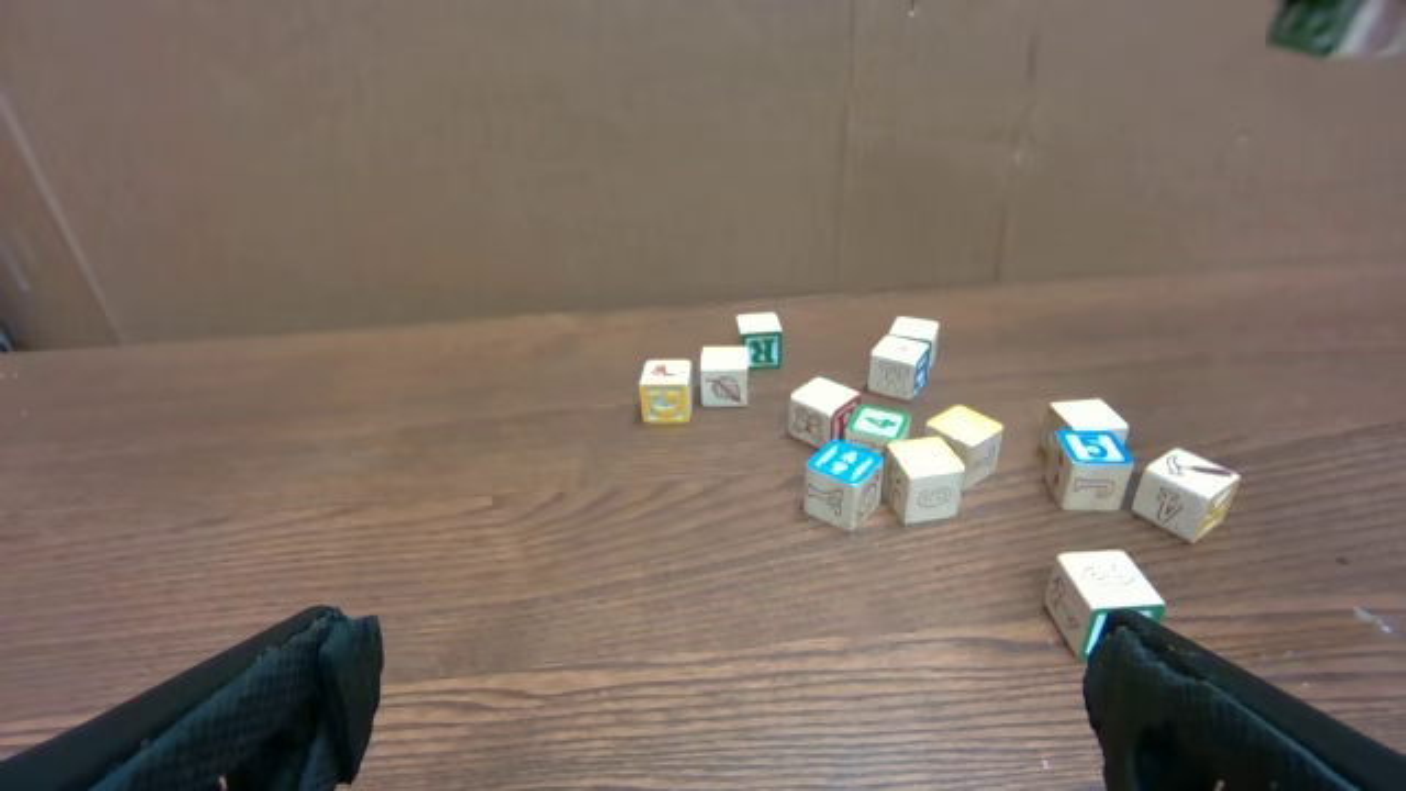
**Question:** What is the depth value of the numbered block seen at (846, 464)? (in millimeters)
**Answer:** approximately 359mm

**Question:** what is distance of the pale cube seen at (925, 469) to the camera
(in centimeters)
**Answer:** approximately 35.5cm

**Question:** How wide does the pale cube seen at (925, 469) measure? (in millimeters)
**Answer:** approximately 36mm

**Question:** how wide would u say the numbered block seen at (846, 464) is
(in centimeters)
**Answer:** approximately 4.0cm

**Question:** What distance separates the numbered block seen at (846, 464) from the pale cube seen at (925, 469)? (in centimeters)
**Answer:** approximately 3.9cm

